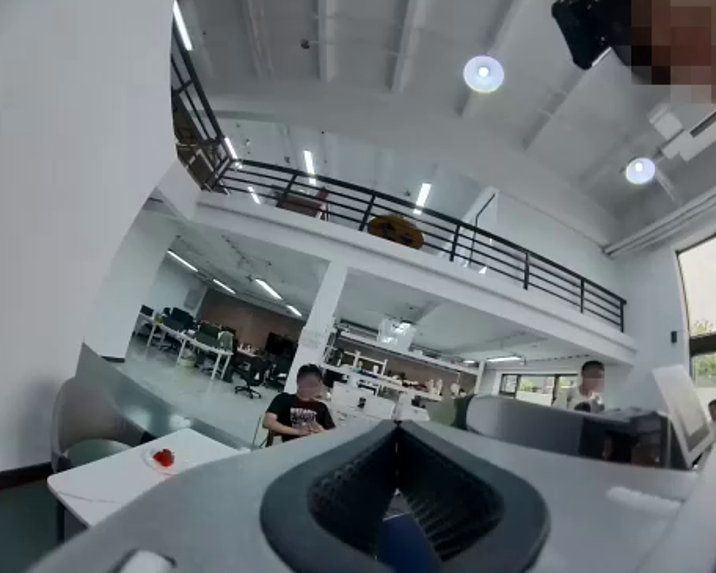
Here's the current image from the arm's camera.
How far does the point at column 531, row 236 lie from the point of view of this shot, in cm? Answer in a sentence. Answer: The z-distance from the camera to the point at column 531, row 236 is 366.3 cm.
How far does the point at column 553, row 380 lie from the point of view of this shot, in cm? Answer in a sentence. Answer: The z-distance from the camera to the point at column 553, row 380 is 448.2 cm.
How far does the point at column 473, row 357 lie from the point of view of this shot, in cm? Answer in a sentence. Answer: The z-distance from the camera to the point at column 473, row 357 is 510.0 cm.
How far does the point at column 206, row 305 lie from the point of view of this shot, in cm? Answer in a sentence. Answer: The z-distance from the camera to the point at column 206, row 305 is 637.9 cm.
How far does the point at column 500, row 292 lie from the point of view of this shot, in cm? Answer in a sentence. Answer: The z-distance from the camera to the point at column 500, row 292 is 279.0 cm.
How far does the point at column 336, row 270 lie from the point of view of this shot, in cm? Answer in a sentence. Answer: The z-distance from the camera to the point at column 336, row 270 is 292.8 cm.
